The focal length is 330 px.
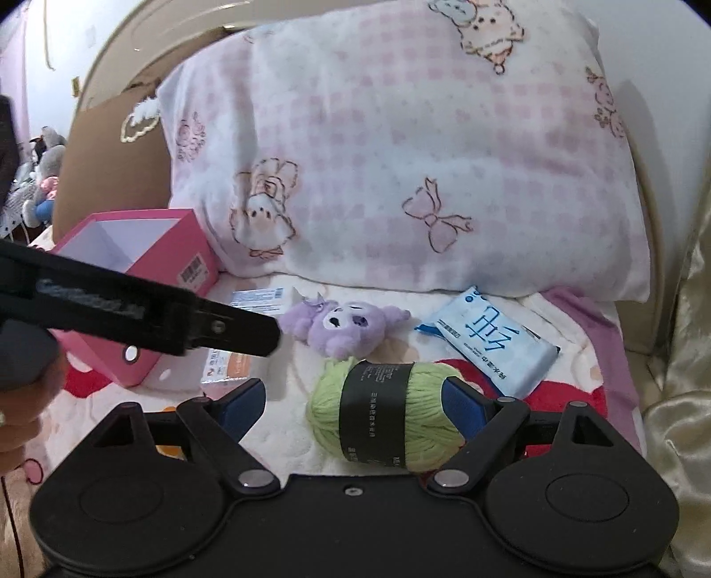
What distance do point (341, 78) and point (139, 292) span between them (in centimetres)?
35.8

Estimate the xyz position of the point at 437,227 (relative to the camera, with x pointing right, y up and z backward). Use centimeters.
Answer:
(8.8, 8.3, -32.1)

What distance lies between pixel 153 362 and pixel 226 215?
0.205 meters

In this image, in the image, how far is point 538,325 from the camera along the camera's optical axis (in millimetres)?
301

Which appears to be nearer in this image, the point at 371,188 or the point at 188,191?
the point at 371,188

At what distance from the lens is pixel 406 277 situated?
1.169 ft

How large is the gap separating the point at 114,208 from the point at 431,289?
26.29 inches

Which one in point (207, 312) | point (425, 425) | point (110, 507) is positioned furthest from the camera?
point (425, 425)

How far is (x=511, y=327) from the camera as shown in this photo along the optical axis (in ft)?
0.929

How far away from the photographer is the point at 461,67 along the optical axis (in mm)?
271

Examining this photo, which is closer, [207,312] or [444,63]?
[207,312]

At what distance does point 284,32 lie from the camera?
1.075ft

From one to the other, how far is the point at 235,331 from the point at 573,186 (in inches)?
12.99

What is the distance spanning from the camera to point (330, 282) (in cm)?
38.6

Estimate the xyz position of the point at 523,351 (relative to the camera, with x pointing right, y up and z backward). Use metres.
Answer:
(0.156, -0.038, -0.269)

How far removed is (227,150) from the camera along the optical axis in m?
0.381

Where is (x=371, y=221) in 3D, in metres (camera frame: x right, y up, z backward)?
(0.022, 0.094, -0.345)

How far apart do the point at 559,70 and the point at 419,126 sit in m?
0.179

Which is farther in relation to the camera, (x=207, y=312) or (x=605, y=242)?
(x=605, y=242)

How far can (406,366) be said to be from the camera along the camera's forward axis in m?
0.218

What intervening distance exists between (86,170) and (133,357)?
0.607m

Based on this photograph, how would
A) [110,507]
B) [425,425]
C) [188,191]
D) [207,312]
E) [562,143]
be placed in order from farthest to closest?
[188,191] → [562,143] → [425,425] → [207,312] → [110,507]

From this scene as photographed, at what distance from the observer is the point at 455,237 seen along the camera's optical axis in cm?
31.9
